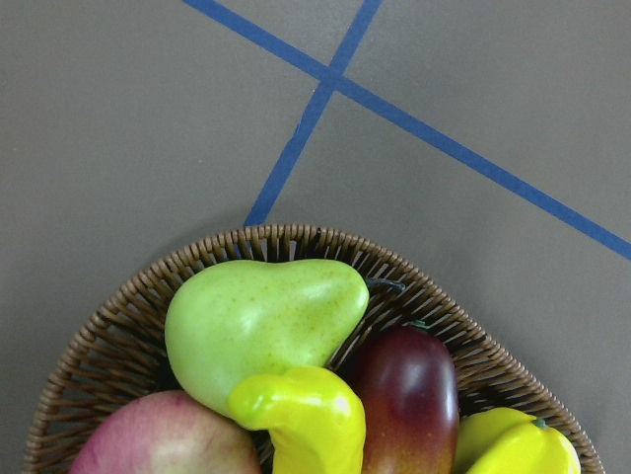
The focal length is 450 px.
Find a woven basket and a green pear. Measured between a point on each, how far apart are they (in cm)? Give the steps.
Woven basket: at (112, 362), depth ≈ 22.4 cm
Green pear: at (246, 318), depth ≈ 18.5 cm
Difference across the image ≈ 7.8 cm
Depth difference = 22.4 - 18.5 = 3.9 cm
Straight-line distance = sqrt(difference across the image^2 + depth difference^2) = sqrt(7.8^2 + 3.9^2) = 8.7 cm
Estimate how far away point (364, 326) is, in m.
0.26
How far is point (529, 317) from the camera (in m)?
0.29
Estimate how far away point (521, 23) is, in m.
0.30
